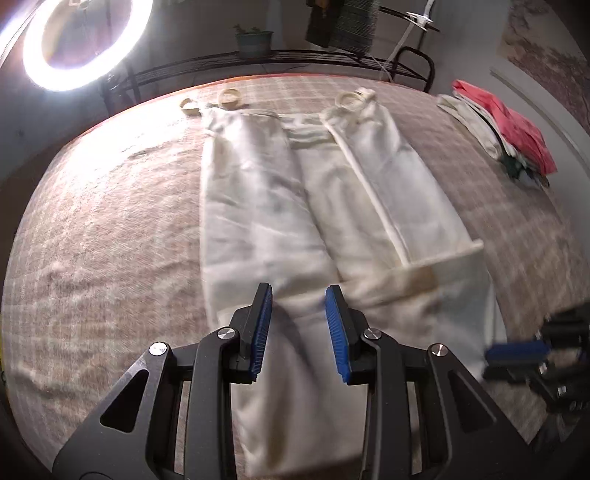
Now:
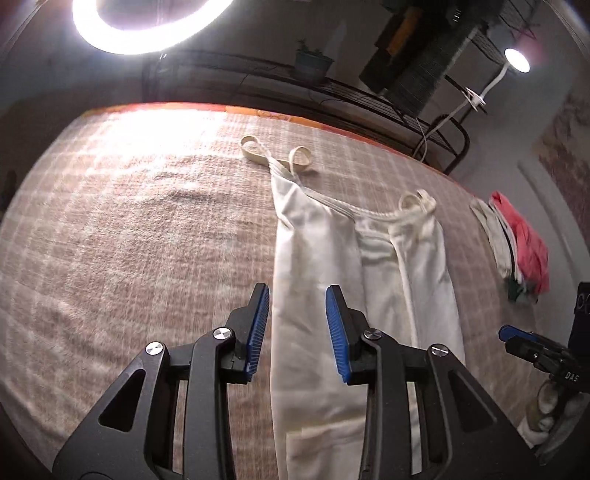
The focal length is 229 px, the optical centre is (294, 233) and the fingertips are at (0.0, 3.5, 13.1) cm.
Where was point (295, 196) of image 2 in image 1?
[215, 115]
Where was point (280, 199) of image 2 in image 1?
[206, 122]
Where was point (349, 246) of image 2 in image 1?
[274, 135]
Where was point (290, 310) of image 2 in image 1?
[215, 190]
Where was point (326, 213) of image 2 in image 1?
[241, 115]
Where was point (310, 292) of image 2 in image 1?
[235, 174]
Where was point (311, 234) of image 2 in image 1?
[230, 133]
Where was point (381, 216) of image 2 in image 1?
[316, 115]
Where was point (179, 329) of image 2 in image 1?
[131, 239]
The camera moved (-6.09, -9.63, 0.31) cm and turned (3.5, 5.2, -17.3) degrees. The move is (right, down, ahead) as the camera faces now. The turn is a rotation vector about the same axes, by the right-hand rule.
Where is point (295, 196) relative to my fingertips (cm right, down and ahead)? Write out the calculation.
In image 1: (215, 115)
Lens distortion: too large to triangulate
Depth by eye ≈ 21.1 cm
Right of the camera = (x - centre x) · depth / focal length = (295 - 294) · 21.1 / 229 = 0.1 cm
Down from the camera = (y - centre y) · depth / focal length = (196 - 233) · 21.1 / 229 = -3.4 cm
From the fingertips = (right, down, depth) - fingertips = (0.1, -3.4, 21.1) - (0.0, 3.5, 13.1) = (0.1, -6.9, 8.0) cm
Between the fingers? no
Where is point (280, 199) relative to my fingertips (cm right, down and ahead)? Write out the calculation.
In image 1: (206, 122)
Lens distortion: too large to triangulate
Depth by eye ≈ 21.0 cm
Right of the camera = (x - centre x) · depth / focal length = (280 - 294) · 21.0 / 229 = -1.3 cm
Down from the camera = (y - centre y) · depth / focal length = (199 - 233) · 21.0 / 229 = -3.1 cm
From the fingertips = (right, down, depth) - fingertips = (-1.3, -3.1, 21.0) - (0.0, 3.5, 13.1) = (-1.3, -6.6, 7.9) cm
Between the fingers? no
